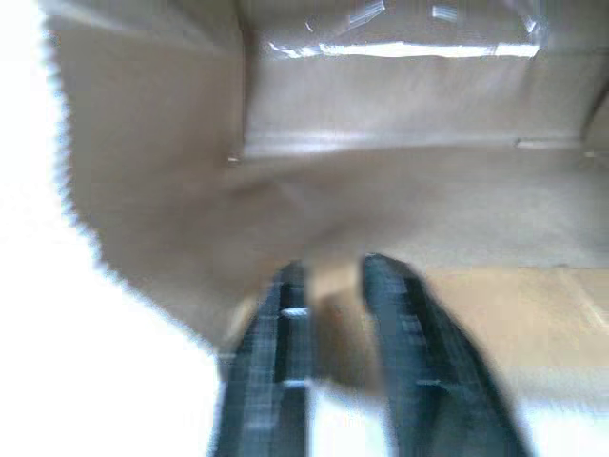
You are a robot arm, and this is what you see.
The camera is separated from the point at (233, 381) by 6.6 cm.
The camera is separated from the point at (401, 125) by 22.3 cm.
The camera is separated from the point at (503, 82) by 21.6 cm.
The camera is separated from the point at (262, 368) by 6.5 cm.
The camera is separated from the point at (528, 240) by 14.9 cm.
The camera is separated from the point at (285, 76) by 21.1 cm.
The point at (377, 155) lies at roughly 22.2 cm from the camera.
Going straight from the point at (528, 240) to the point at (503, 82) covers 11.6 cm.
